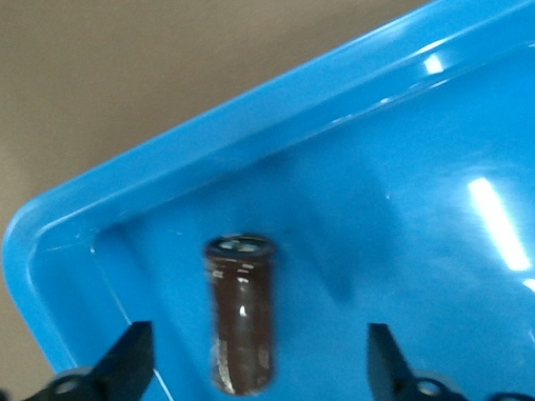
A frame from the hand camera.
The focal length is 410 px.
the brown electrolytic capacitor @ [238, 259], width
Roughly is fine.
The real-world width of the brown electrolytic capacitor @ [238, 259] is close to 0.02 m.

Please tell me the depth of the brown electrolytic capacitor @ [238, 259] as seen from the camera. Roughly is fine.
The z-distance from the camera to the brown electrolytic capacitor @ [238, 259] is 0.16 m.

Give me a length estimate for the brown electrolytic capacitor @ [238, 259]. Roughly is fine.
The estimated length of the brown electrolytic capacitor @ [238, 259] is 0.07 m.

